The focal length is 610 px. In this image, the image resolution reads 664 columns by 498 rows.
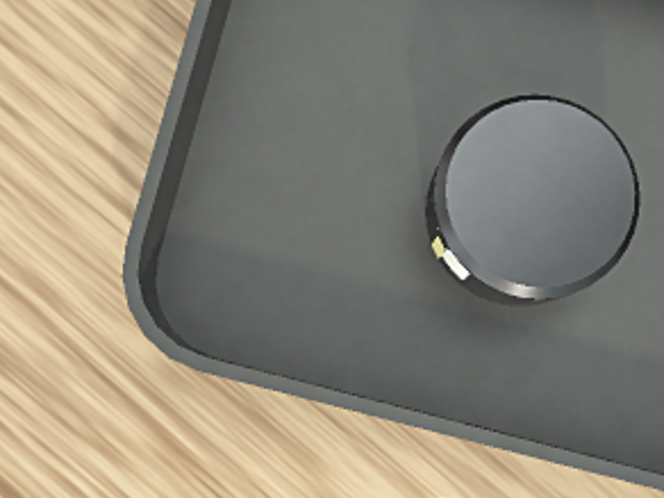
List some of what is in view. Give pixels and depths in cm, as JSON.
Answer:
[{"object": "can", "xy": [533, 201], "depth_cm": 24.7}, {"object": "tray", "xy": [451, 23], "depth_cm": 30.1}]

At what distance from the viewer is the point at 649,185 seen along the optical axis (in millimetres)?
284

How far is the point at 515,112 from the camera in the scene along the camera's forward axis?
0.836 ft

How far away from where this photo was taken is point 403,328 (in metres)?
0.272

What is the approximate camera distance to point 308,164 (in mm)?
289

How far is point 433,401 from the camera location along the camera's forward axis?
26.5 cm

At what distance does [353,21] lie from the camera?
30.2 cm

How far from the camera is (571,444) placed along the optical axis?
0.260 m

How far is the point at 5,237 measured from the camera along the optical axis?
0.945 feet
